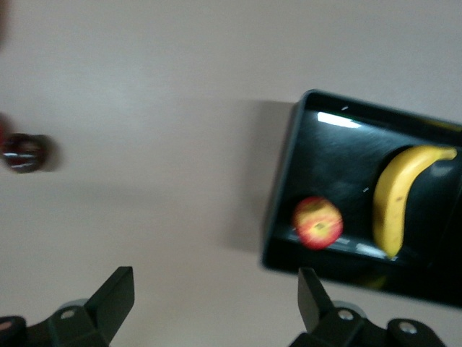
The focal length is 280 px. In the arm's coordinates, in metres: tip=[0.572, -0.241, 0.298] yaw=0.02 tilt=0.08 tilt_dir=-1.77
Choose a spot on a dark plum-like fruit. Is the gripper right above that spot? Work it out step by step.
Dark plum-like fruit: at (23, 152)
Spot straight below the gripper: (230, 184)
Error right in the image ≈ -0.301 m
Error up in the image ≈ 0.061 m
Image right, in the arm's axes = (cos(yaw), sin(yaw)) = (cos(0.02), sin(0.02)) = (1.000, 0.020)
Image up, in the arm's axes = (-sin(yaw), cos(yaw)) = (-0.020, 1.000)
Move = error right * image right + error up * image up = -0.301 * (1.000, 0.020) + 0.061 * (-0.020, 1.000) = (-0.302, 0.055) m
Target = tip + move = (0.572, -0.241) + (-0.302, 0.055) = (0.270, -0.186) m
Length of the move = sqrt((-0.302)^2 + 0.055^2) = 0.307 m
Lined up (within 0.02 m)? 0.307 >= 0.02, so no
